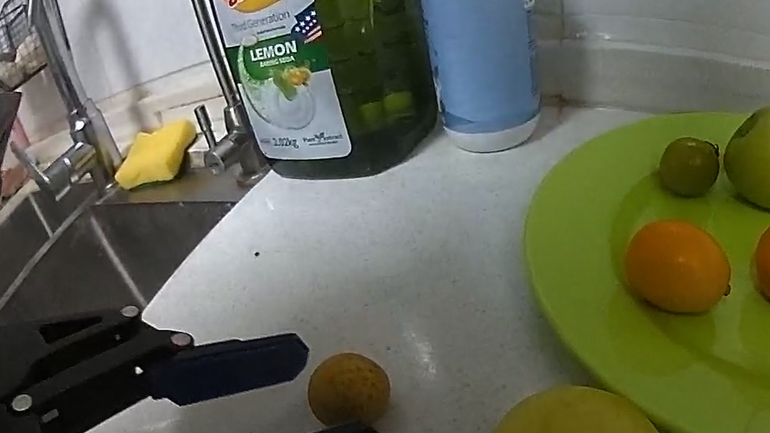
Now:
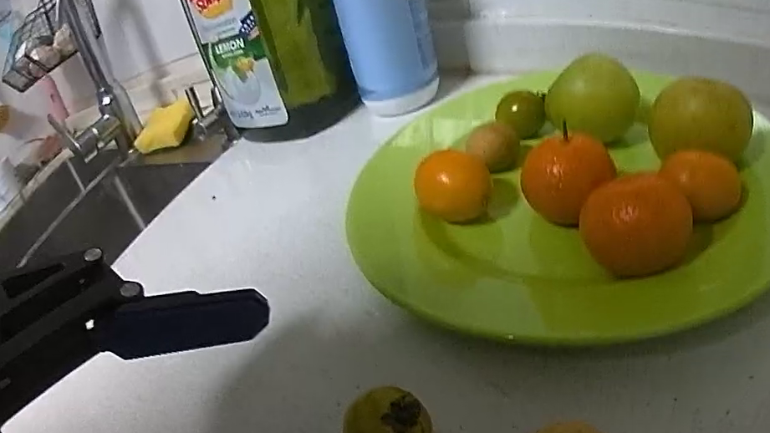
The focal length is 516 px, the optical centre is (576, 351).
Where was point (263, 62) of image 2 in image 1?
[324, 74]
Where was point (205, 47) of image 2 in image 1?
[231, 52]
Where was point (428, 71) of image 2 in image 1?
[535, 100]
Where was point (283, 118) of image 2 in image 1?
[344, 148]
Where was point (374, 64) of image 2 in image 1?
[470, 87]
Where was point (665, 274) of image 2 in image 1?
out of view
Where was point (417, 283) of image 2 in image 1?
[697, 409]
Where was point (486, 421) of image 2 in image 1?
out of view
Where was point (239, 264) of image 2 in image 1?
hidden
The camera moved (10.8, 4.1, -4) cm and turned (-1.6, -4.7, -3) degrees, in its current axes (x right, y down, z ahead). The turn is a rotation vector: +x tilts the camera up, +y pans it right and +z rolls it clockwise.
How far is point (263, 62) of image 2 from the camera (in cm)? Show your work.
Same point in image 1: (324, 74)
Lens distortion: too large to triangulate
Depth by eye ~ 26.3 cm
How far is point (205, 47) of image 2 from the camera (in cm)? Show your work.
Same point in image 1: (231, 52)
Lens distortion: too large to triangulate
Depth by eye ~ 25.9 cm
